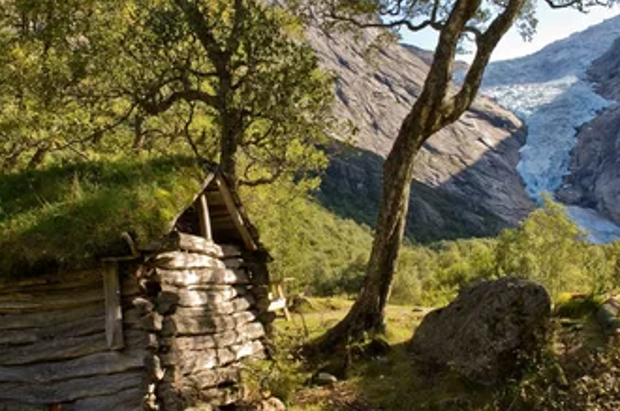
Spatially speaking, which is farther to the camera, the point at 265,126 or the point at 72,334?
the point at 265,126

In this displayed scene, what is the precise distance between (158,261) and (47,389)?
2975mm

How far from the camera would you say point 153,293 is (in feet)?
38.1

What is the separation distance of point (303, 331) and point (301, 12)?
9913 millimetres

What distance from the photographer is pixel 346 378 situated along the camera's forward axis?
15322 millimetres

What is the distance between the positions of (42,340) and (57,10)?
13.2 metres

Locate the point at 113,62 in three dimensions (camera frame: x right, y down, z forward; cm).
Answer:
(-590, -428, 1864)

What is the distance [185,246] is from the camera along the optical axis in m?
12.4

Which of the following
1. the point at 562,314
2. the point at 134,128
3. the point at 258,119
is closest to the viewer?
the point at 562,314

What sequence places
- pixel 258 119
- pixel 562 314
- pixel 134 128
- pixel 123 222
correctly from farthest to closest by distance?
1. pixel 134 128
2. pixel 258 119
3. pixel 562 314
4. pixel 123 222

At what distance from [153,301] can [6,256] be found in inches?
105

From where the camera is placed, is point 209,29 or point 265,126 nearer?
point 209,29

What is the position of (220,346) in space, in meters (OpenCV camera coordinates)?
(-1.88, 2.93, 13.31)

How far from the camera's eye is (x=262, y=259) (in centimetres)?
1598

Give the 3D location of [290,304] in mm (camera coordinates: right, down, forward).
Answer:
(-892, 4254, 27457)

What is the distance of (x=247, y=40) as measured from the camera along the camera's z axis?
17.7 m

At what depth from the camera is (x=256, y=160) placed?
2379 centimetres

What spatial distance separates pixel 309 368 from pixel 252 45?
8947mm

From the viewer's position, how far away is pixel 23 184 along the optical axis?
512 inches

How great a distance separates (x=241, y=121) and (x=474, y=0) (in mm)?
7228

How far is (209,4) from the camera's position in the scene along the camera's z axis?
2012 cm

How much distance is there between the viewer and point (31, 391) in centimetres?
1138

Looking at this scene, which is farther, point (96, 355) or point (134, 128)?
point (134, 128)
